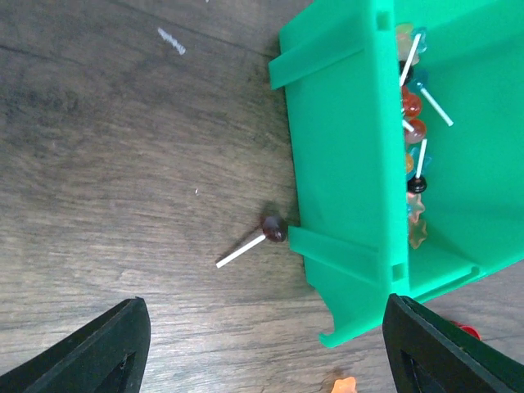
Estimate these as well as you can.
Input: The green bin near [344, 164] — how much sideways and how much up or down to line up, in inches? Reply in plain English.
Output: Pointing the fingers straight at the green bin near [344, 164] calls for a shift of 1.3 inches to the right and 1.1 inches up.
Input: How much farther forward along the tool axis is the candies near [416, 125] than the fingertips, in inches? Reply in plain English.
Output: The forward distance from the fingertips along the approach axis to the candies near [416, 125] is 5.3 inches.
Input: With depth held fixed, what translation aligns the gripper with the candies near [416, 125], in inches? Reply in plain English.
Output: For a straight-on approach to the candies near [416, 125], shift the end effector 3.8 inches to the right and 1.1 inches up.
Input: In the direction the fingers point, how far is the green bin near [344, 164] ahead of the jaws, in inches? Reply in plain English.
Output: The remaining forward travel before the fingers are even with the green bin near [344, 164] is 2.3 inches.
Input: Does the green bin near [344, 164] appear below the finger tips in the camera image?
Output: No.
